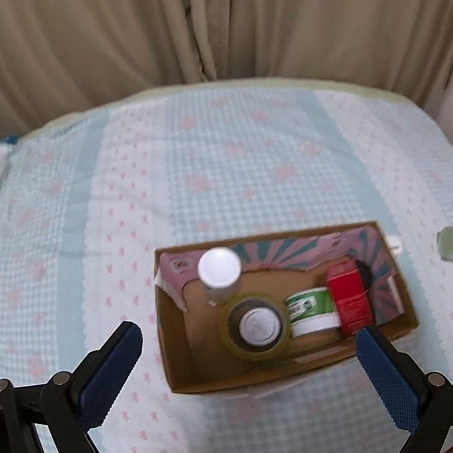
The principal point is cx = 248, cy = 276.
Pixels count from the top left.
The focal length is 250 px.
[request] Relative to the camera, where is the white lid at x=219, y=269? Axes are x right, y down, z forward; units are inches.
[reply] (-1.4, 0.6, 11.1)
